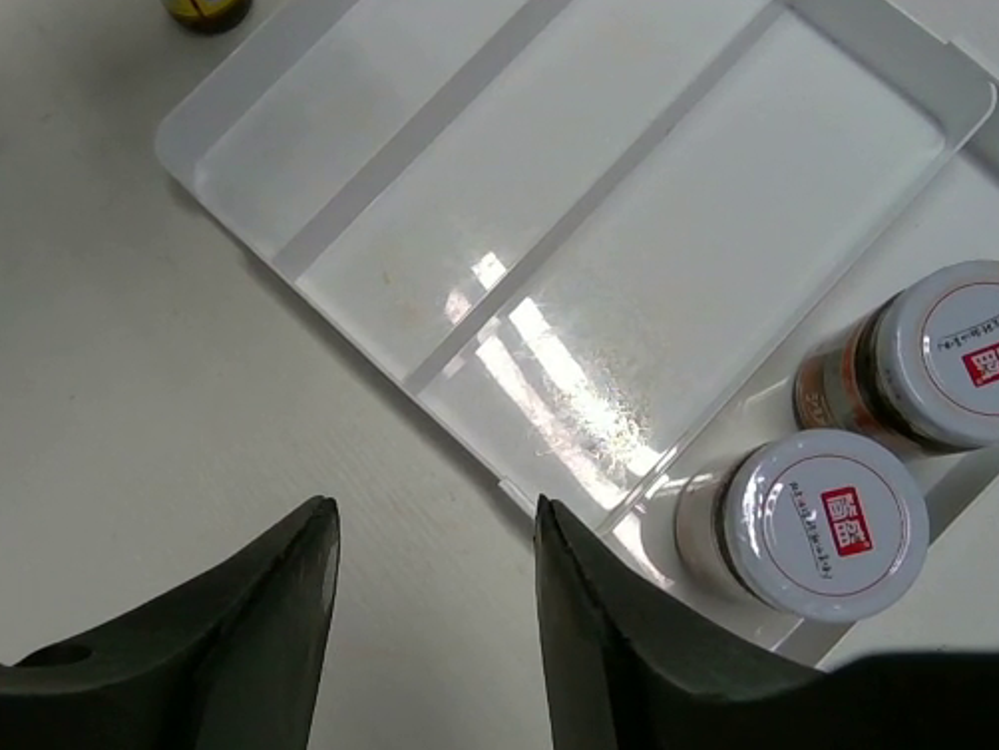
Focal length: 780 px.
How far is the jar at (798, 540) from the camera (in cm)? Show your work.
Physical size ≈ 5.9 cm
Endpoints: (781, 609), (826, 430)
Size in pixels = √((826 − 781)² + (609 − 430)²) = 185 px
Distance = focal length × physical size / size in pixels = 780 × 5.9 / 185 = 24.9 cm
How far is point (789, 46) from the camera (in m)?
0.364
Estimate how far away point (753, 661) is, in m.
0.075
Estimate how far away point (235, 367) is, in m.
0.363
